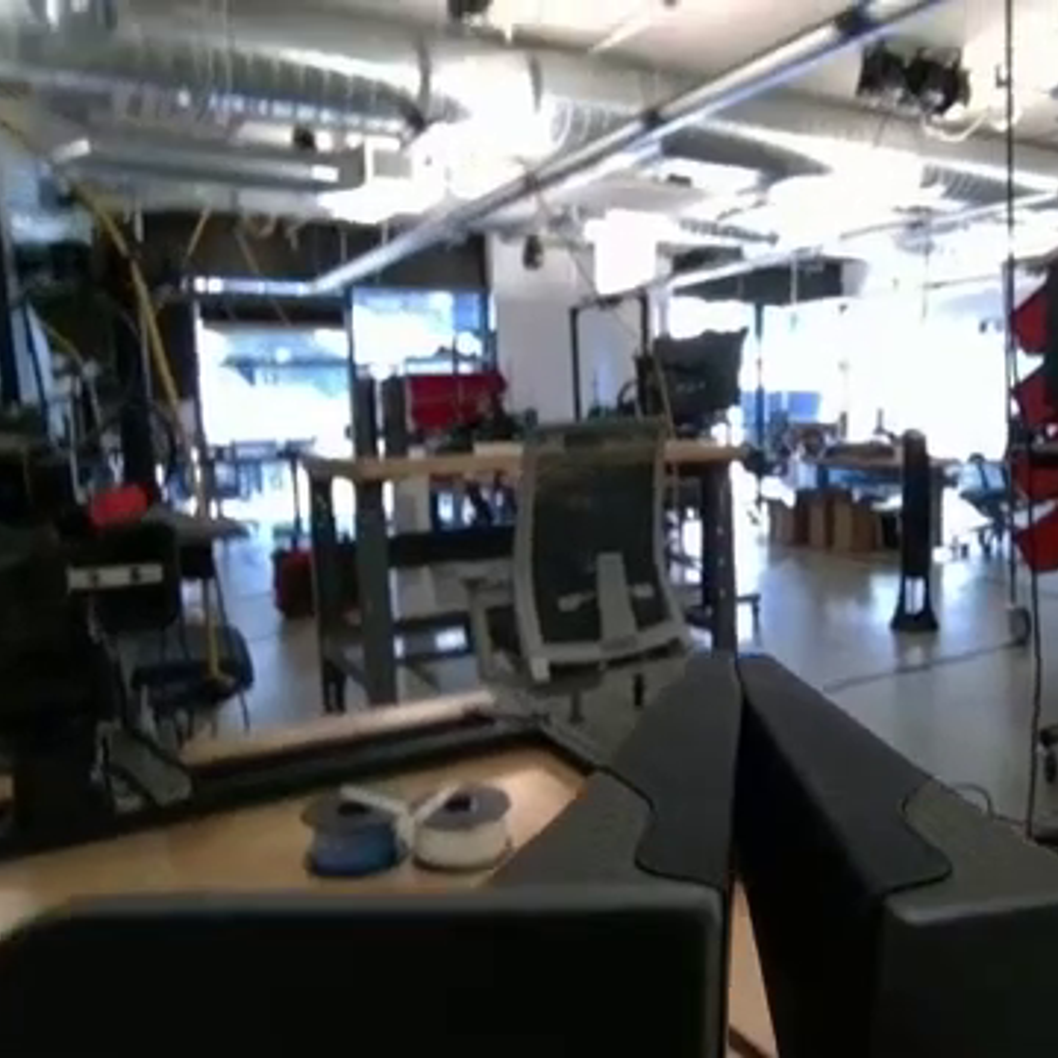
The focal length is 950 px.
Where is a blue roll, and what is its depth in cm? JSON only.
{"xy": [357, 847], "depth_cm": 61.0}
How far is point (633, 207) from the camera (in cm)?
536.1
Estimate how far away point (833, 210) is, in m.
5.399
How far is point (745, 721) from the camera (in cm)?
8.7
